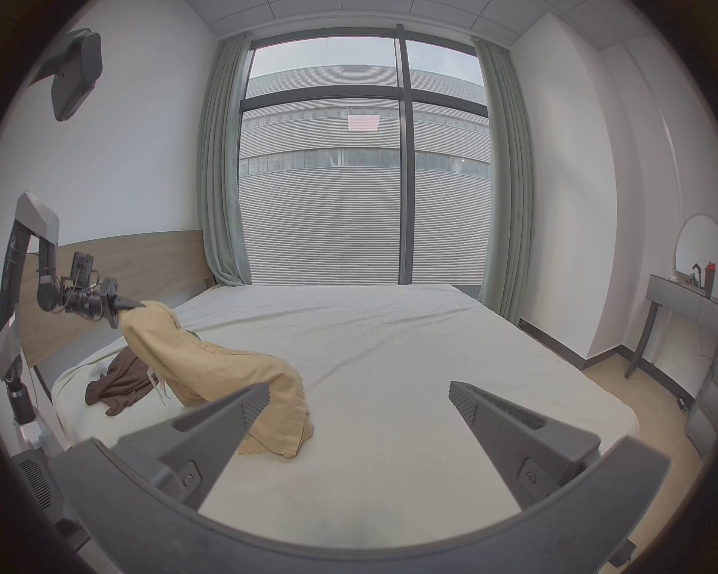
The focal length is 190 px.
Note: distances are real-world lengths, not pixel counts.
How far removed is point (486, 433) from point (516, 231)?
1.801m

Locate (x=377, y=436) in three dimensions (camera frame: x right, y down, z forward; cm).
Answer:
(3.8, 30.1, 33.0)

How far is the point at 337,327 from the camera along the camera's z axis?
799 mm

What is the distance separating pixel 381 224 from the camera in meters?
1.518

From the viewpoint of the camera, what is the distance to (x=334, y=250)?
5.071 ft

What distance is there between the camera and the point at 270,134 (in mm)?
1251

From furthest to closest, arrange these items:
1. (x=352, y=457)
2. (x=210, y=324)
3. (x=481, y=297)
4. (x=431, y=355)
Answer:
(x=481, y=297) > (x=210, y=324) > (x=431, y=355) > (x=352, y=457)

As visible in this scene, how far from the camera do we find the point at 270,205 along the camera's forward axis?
55.35 inches

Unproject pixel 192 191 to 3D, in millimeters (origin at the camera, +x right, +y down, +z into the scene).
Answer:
(-1313, -756, 1138)

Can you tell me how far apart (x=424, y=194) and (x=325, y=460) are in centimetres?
160.3

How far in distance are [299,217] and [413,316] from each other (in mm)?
1147

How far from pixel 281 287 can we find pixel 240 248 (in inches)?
18.72

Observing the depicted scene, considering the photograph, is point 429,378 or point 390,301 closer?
point 429,378

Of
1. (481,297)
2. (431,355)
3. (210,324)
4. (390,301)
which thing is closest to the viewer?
(431,355)

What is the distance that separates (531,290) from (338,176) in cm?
189.2

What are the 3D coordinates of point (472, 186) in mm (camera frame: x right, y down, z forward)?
(938, -827, 1341)

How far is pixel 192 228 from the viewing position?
1.175m

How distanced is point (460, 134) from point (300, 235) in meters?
1.597

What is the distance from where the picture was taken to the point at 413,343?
670 millimetres

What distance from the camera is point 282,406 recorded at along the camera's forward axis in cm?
33.1

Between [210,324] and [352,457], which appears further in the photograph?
[210,324]

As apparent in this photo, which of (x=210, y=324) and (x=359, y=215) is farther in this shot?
(x=359, y=215)

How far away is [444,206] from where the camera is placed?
1.386 metres
